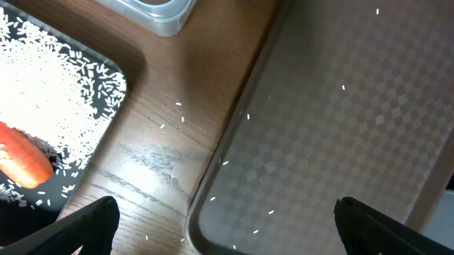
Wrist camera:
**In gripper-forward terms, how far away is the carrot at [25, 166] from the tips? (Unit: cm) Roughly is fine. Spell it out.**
Ten centimetres

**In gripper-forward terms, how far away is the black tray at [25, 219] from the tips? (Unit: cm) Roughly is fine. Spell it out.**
Nine centimetres

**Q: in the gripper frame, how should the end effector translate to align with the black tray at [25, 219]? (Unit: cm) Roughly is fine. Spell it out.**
Left twenty centimetres / down eleven centimetres

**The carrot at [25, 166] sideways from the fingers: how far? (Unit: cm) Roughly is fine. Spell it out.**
Left eighteen centimetres

